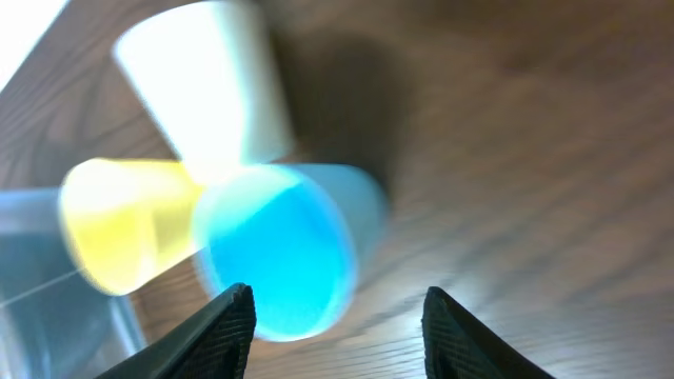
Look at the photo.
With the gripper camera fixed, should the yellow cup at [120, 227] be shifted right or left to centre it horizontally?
Right
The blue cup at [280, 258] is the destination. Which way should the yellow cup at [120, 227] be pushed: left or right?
Right
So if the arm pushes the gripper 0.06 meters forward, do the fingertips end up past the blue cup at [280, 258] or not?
No
